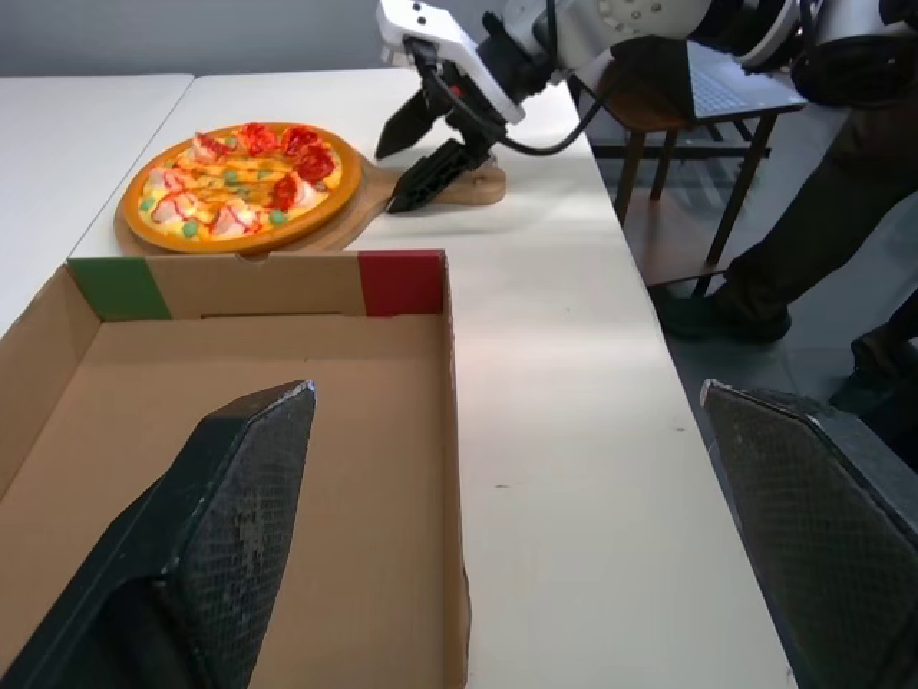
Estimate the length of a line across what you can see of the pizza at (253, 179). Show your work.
Real size ~ 14.2 cm
Edge pixels: (136, 204), (341, 161)
Size in pixels = sqrt((341 - 136)**2 + (204 - 161)**2) = 209 px
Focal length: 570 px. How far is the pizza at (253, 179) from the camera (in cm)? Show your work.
Depth = focal length * real size / size in pixels = 570 * 14.2 / 209 = 38.7 cm
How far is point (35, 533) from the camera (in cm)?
24.5
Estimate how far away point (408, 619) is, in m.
0.219
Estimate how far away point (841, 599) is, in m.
0.067
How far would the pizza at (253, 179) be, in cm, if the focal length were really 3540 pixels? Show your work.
Depth = focal length * real size / size in pixels = 3540 * 14.2 / 209 = 240.5 cm
